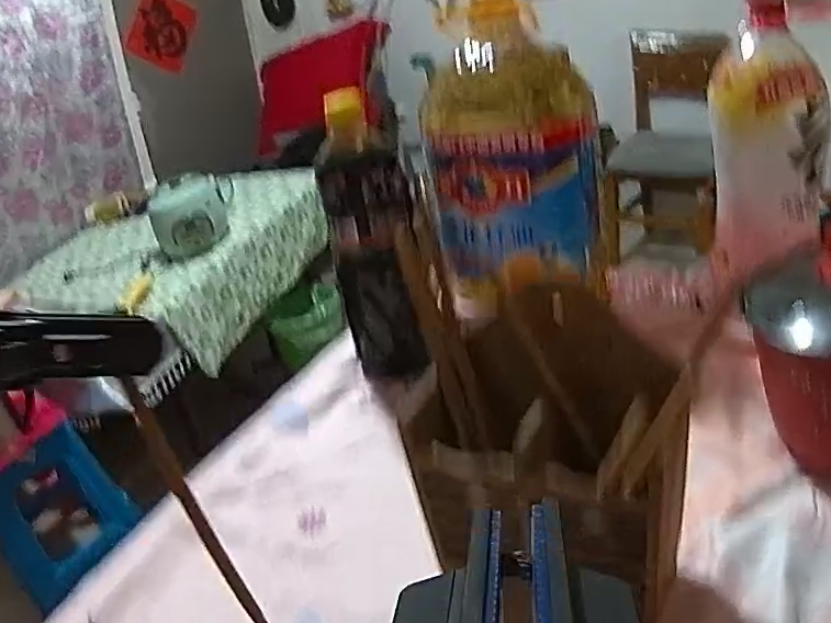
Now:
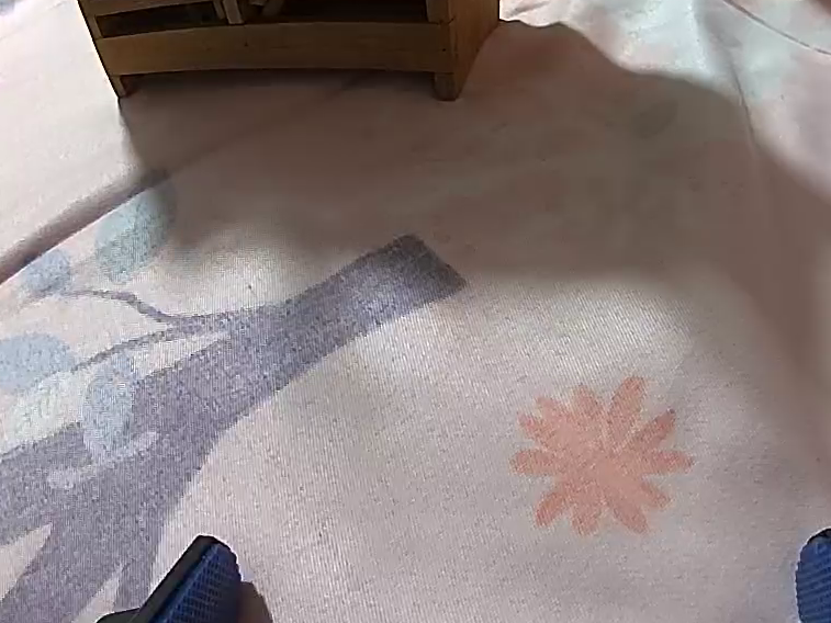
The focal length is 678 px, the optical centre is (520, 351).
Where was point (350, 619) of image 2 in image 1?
out of view
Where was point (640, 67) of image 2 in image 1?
[748, 617]
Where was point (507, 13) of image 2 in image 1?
[681, 560]
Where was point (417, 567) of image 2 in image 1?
out of view
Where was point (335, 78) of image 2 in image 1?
hidden
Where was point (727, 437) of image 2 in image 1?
out of view
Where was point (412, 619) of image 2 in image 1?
out of view
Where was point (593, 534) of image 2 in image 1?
out of view
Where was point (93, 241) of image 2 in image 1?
out of view
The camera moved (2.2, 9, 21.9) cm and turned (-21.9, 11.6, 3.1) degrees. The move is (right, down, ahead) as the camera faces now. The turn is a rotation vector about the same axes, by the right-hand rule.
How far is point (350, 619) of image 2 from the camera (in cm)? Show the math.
In image 1: out of view, so can't triangulate
Depth ≈ 10.6 cm
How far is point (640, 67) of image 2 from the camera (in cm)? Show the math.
In image 1: (748, 617)
Lens distortion: too large to triangulate
Depth ≈ 19.8 cm
